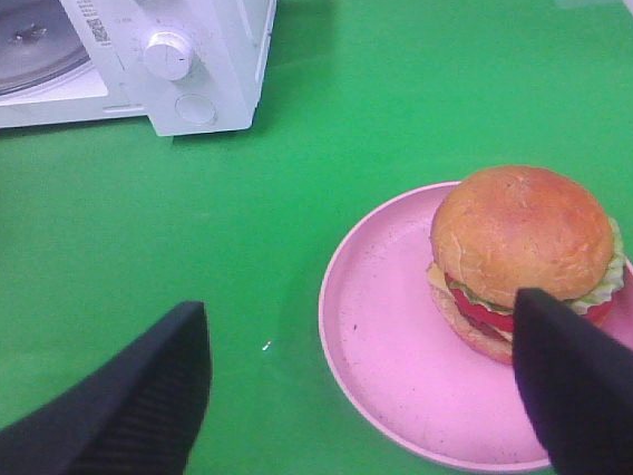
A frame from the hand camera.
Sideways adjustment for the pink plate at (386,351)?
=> It's 2.7 cm to the right.
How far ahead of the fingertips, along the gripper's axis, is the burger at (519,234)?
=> I'd say 19.4 cm.
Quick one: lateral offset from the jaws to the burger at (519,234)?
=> Looks like 10.2 cm to the right.
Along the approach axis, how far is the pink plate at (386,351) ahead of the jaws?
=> 21.4 cm in the pointing direction.
